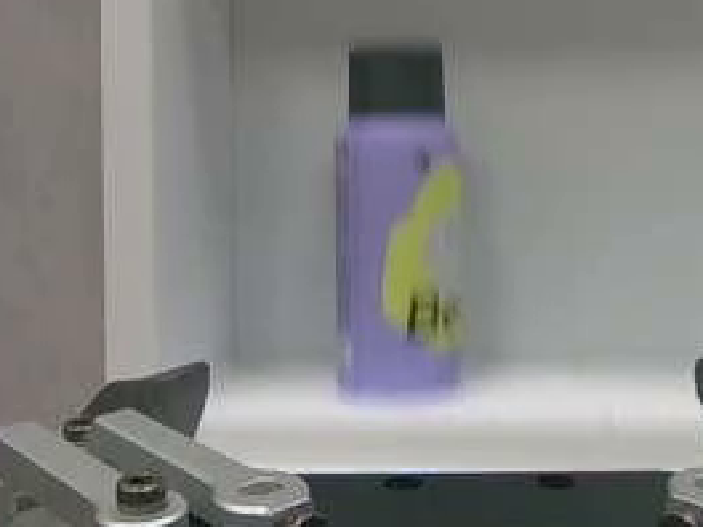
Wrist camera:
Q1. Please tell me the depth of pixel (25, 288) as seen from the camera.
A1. Roughly 41.4 centimetres.

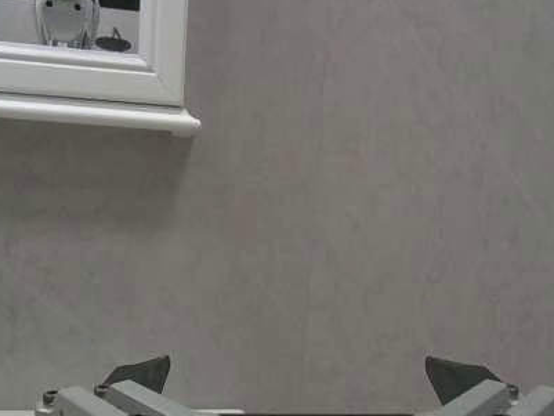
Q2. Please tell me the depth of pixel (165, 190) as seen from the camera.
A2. Roughly 65.5 centimetres.

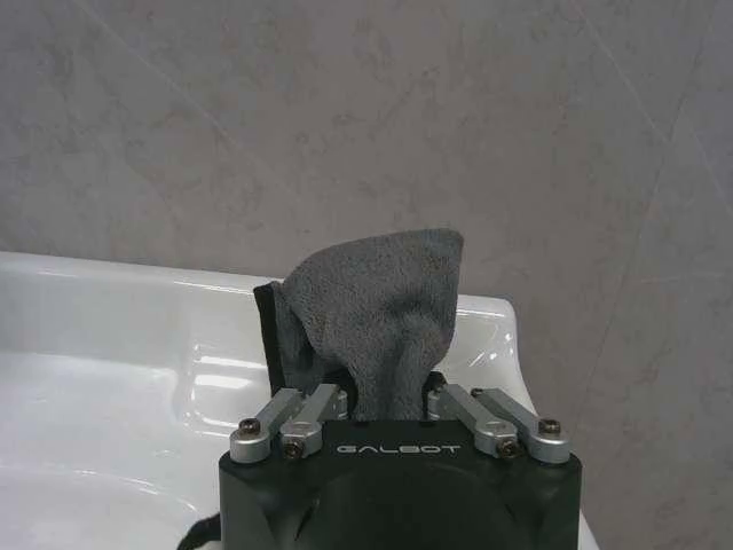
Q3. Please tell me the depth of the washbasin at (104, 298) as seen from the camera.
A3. Roughly 28.4 centimetres.

